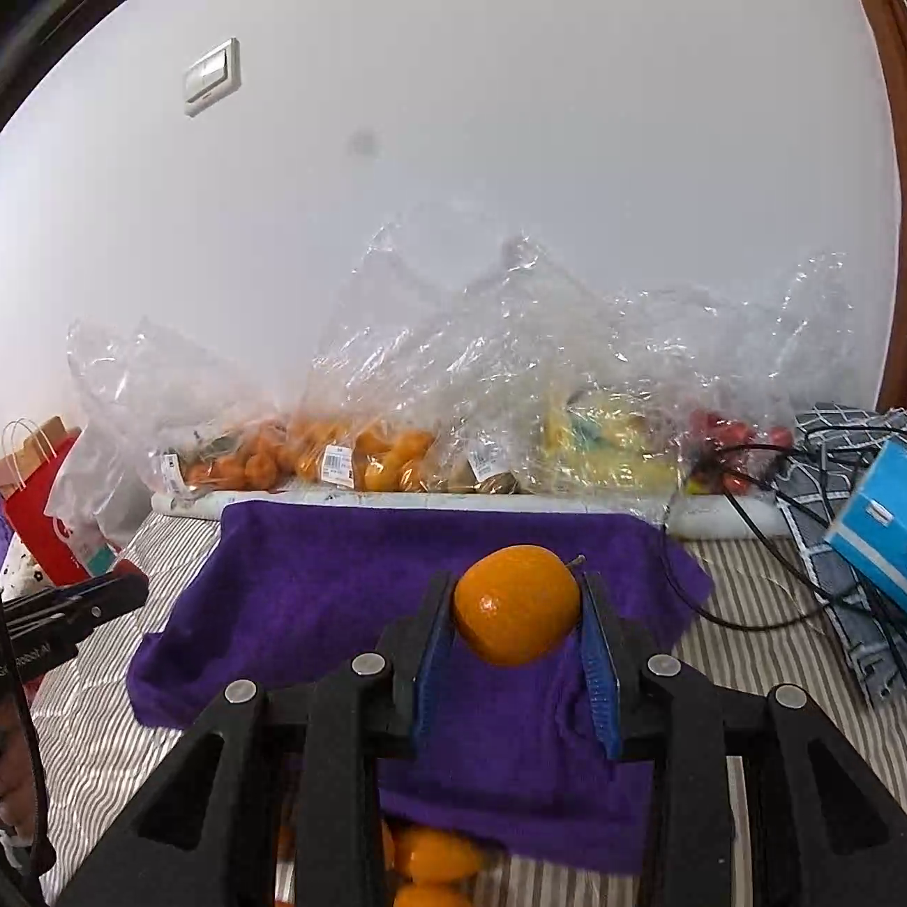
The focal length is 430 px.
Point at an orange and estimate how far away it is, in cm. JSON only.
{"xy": [517, 603], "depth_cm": 10.0}
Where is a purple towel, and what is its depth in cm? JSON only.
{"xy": [296, 590], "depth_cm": 30.0}
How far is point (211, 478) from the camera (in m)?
0.39
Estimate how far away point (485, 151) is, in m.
0.31
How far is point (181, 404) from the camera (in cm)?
35.7
